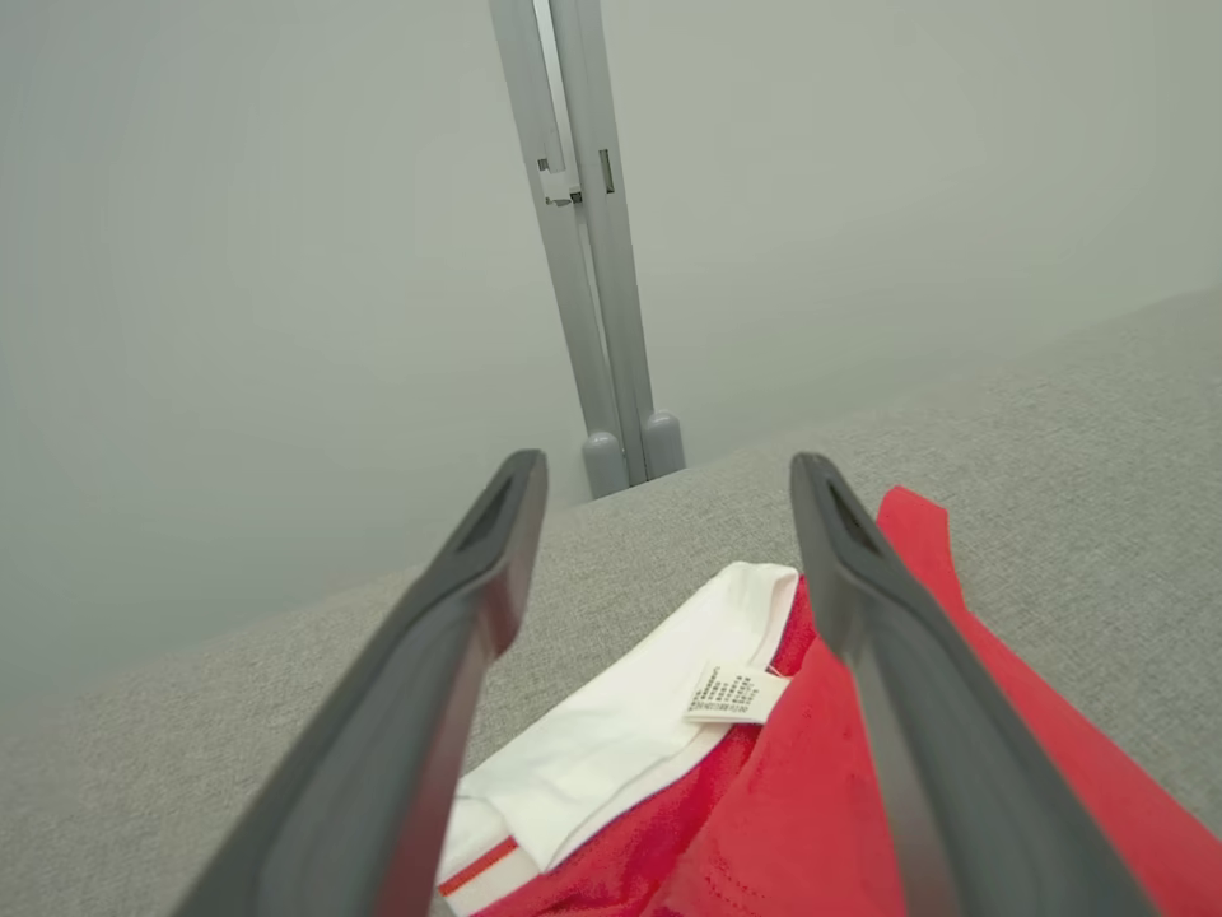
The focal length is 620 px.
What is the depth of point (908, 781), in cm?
6.3
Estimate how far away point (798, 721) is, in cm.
18.8
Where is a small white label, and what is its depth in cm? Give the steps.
Position in the image: (736, 689)
Edges: (693, 691), (780, 695)
Size in pixels = sqrt((780 - 693)^2 + (695 - 691)^2) = 87 px
Actual size: about 2.8 cm
Depth = focal length * actual size / size in pixels = 620 * 2.8 / 87 = 20.0 cm
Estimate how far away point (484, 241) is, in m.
0.522
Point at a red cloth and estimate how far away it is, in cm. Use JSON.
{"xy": [759, 838], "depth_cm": 16.1}
